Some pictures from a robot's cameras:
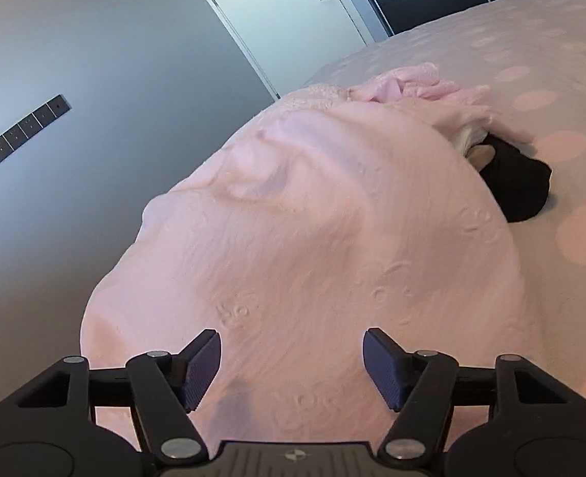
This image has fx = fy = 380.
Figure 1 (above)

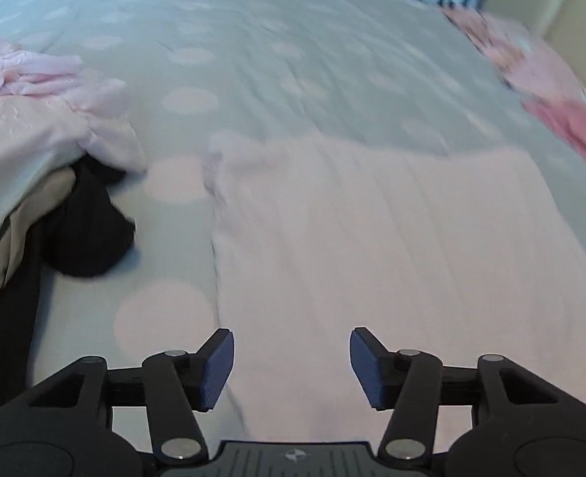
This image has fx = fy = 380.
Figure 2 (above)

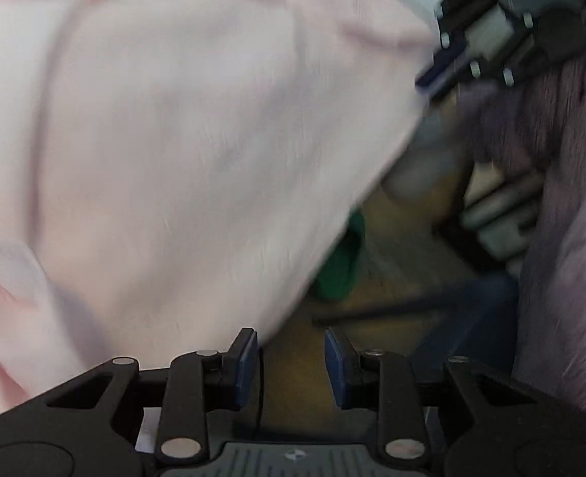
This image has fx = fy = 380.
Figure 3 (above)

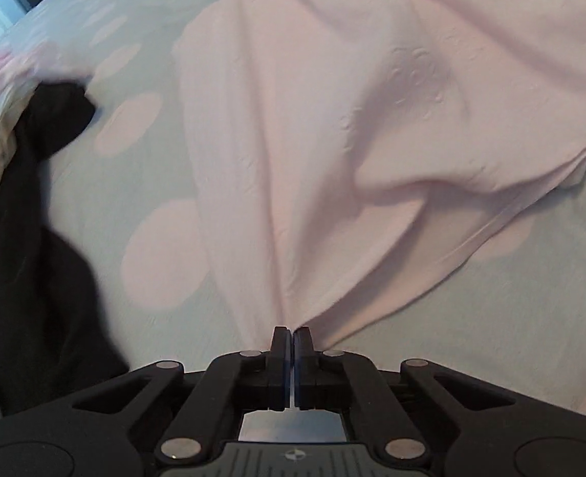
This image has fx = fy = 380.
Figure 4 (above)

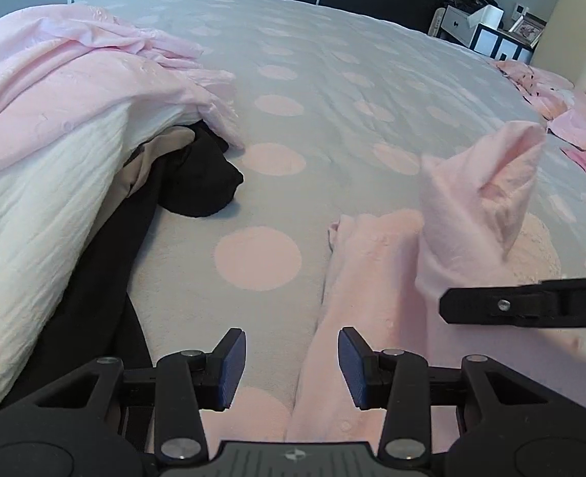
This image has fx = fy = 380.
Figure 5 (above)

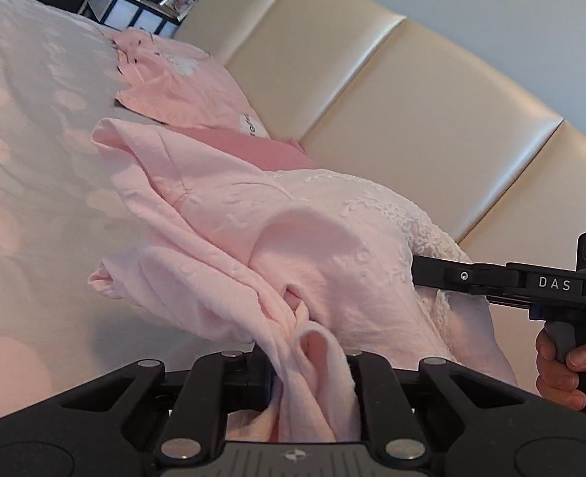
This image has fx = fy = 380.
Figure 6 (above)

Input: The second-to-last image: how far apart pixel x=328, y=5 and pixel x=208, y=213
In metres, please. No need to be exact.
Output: 2.24 m
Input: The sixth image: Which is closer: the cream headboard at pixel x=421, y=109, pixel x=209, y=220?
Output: pixel x=209, y=220
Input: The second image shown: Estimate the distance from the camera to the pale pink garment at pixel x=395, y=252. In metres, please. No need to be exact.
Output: 0.35 m
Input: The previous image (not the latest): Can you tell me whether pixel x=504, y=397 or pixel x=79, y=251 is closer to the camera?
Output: pixel x=504, y=397
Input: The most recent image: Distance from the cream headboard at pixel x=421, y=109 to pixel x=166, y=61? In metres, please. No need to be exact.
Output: 0.62 m
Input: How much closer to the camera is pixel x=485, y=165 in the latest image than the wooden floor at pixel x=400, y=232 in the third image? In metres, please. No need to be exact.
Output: 0.22 m
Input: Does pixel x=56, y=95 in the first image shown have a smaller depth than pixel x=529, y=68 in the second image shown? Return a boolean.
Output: false
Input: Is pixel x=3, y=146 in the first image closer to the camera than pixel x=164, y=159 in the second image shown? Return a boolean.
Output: false
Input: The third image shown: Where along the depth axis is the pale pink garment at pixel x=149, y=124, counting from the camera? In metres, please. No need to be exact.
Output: 0.19 m
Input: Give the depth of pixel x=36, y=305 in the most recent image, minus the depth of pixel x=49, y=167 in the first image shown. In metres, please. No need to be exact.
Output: -1.04 m
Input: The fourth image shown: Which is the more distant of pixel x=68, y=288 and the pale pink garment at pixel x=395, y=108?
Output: pixel x=68, y=288
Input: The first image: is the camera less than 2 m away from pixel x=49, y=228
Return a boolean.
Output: true
